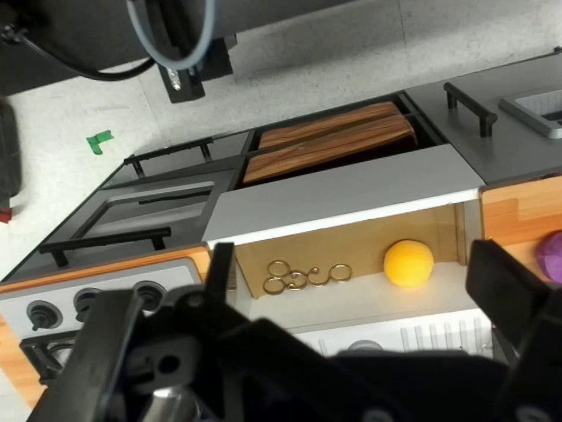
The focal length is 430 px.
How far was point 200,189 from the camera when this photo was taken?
0.795m

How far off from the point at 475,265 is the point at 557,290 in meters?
0.036

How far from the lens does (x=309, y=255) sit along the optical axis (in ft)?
2.156

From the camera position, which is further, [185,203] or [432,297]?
[185,203]

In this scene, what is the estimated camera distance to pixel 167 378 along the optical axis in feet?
0.374

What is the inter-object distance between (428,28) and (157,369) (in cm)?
102.3

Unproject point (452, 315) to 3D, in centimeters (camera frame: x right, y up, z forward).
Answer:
(22.4, -13.6, 56.5)

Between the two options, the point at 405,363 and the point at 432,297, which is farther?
the point at 432,297

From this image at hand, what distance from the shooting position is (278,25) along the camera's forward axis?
983 mm

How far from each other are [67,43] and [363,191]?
0.400m

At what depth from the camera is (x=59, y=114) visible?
1124 millimetres

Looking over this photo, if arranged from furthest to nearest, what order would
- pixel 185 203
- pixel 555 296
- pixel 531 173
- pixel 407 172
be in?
pixel 185 203, pixel 407 172, pixel 531 173, pixel 555 296

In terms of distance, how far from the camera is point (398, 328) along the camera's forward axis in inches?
23.10

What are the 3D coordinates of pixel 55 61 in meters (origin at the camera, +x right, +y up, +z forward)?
(-0.162, 0.107, 0.308)

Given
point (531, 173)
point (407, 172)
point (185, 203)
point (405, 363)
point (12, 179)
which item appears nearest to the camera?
point (405, 363)

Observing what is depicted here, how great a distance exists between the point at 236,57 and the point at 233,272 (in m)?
0.965

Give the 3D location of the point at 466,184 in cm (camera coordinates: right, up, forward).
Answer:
(22.8, 3.3, 52.9)

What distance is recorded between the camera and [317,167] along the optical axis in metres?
0.776

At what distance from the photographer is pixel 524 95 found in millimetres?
714

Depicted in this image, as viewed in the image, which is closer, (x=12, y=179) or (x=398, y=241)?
(x=398, y=241)

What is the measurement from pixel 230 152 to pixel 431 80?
50.1 centimetres

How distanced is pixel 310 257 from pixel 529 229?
0.967ft

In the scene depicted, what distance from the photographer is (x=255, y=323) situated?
0.097 meters
